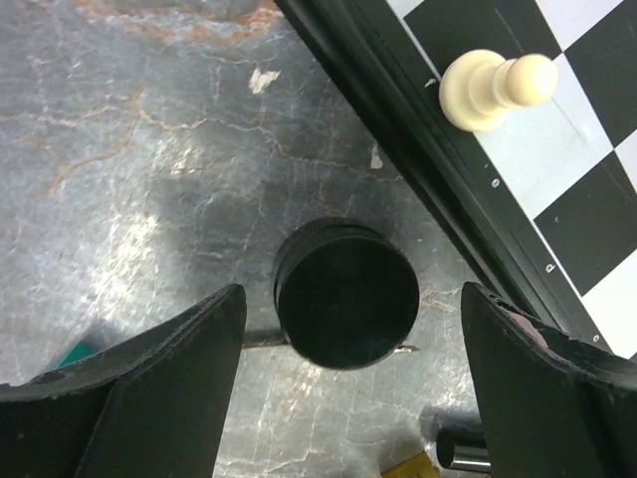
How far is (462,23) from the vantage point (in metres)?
0.11

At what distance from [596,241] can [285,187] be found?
107mm

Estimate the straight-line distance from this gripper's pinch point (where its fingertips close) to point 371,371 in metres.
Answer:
0.04

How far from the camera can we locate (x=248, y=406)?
17.0cm

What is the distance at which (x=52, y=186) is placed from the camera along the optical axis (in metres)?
0.14

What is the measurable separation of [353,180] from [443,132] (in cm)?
4.5

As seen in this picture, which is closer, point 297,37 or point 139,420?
point 139,420

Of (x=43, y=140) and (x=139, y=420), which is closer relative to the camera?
(x=139, y=420)

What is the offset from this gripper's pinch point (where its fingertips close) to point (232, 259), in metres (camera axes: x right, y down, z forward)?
(-0.042, -0.012, 0.008)

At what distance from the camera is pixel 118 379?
7.5cm

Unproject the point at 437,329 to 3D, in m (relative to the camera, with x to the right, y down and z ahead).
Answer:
(0.050, 0.037, 0.175)

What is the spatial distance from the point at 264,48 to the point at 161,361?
4.09 inches

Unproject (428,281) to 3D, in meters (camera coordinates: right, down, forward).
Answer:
(0.044, 0.017, 0.170)

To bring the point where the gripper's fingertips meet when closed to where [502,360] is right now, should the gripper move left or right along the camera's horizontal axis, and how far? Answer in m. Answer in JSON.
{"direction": "right", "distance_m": 0.034}

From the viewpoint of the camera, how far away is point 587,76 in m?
0.12

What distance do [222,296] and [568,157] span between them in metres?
0.11

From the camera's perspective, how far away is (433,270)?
0.17m

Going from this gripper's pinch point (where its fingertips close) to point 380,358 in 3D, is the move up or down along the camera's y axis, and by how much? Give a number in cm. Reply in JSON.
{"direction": "down", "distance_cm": 1.9}

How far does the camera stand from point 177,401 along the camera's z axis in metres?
0.09

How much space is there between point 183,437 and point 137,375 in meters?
0.03

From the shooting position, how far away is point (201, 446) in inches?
4.28

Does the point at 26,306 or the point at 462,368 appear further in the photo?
the point at 462,368

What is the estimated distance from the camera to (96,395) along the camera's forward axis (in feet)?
0.22

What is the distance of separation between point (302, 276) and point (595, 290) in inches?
3.92

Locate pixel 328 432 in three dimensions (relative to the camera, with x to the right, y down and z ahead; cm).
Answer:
(0.5, 8.0, 17.8)

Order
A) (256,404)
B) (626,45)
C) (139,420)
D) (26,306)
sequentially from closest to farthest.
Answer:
(139,420)
(626,45)
(26,306)
(256,404)

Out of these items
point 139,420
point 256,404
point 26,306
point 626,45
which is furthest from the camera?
point 256,404
